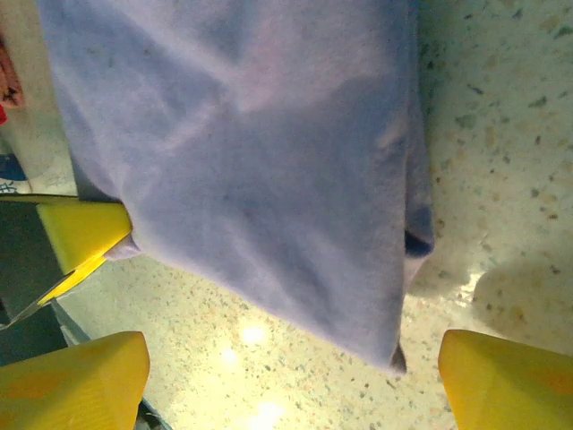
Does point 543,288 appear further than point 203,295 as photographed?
No

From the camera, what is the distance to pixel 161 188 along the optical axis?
5.83 inches

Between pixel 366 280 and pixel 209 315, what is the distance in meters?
0.143

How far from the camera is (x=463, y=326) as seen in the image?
0.102 m

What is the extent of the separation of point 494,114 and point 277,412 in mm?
186

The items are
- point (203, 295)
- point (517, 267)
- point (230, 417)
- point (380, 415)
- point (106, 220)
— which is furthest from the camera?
point (230, 417)

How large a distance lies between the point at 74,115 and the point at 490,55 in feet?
0.564

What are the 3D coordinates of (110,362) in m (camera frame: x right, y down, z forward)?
(-0.039, 0.032, 0.077)

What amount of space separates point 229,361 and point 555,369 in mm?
183

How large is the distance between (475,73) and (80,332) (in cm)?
65.9

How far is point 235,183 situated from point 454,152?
7.1 cm

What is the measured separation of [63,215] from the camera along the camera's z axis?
162mm

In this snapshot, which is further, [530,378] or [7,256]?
[7,256]

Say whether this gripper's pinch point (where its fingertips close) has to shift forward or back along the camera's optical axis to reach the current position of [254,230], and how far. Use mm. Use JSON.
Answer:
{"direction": "forward", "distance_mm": 30}

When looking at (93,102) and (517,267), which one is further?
(93,102)

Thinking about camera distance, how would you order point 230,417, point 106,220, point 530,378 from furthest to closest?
point 230,417 > point 106,220 > point 530,378

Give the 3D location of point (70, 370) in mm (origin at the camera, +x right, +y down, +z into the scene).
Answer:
(-44, 31, 71)

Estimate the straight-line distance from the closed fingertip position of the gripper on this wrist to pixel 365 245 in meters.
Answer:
0.034

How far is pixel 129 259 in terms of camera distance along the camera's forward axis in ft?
0.920

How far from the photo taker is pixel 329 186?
98 mm

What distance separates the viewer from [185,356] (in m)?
0.267

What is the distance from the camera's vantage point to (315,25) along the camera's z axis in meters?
0.081

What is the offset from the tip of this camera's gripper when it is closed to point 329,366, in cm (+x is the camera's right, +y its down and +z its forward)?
(1.7, 2.9, 5.8)

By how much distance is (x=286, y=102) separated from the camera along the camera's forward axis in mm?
97

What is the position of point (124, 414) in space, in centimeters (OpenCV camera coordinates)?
(-3.9, 4.7, 8.3)

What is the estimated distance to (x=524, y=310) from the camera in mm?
89

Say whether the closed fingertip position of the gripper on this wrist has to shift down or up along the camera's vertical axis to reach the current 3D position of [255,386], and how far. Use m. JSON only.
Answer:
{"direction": "down", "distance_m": 0.064}
